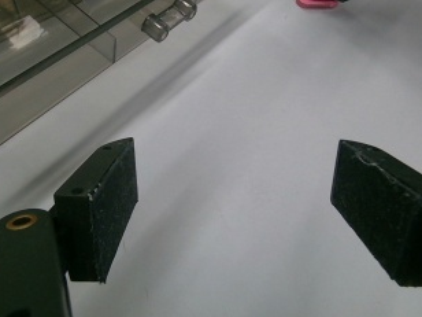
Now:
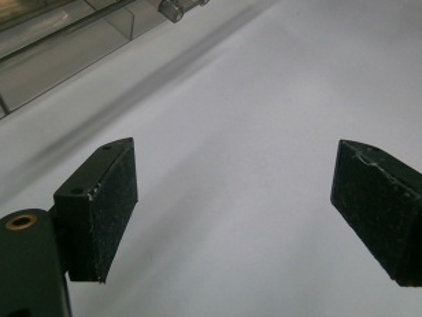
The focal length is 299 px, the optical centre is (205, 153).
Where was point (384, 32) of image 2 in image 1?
[373, 32]
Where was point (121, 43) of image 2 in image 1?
[104, 66]
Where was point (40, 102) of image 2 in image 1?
[21, 131]
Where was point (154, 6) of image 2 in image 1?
[136, 25]
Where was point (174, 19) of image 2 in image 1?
[159, 39]
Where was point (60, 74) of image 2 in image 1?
[40, 107]
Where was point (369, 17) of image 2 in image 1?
[357, 17]
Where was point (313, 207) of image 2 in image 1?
[311, 225]
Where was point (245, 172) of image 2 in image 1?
[241, 192]
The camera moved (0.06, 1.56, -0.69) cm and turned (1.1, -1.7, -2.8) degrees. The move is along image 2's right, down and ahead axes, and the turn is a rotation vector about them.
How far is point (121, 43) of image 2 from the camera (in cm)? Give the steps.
In image 1: (104, 66)
Lens distortion: small
With the camera's turn undone = (104, 66) rotated by (-1.1, 1.7, 2.8) degrees = (118, 68)
Shift in y = 68 - 43 = 25 px
Pixels from centre = 68 - 153 = -85 px
Depth = (focal length · move down - pixels from centre · move ahead) / shift = (299 · 1.56 - (-85) · (-0.69)) / 25 = (466.44 - 58.65) / 25 = 407.79 / 25 = 16.3 cm
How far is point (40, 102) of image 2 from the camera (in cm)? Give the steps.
In image 1: (21, 131)
Lens distortion: small
With the camera's turn undone = (21, 131) rotated by (-1.1, 1.7, 2.8) degrees = (34, 129)
Shift in y = 129 - 102 = 27 px
Pixels from centre = 129 - 153 = -24 px
Depth = (focal length · move down - pixels from centre · move ahead) / shift = (299 · 1.56 - (-24) · (-0.69)) / 27 = (466.44 - 16.56) / 27 = 449.88 / 27 = 16.7 cm
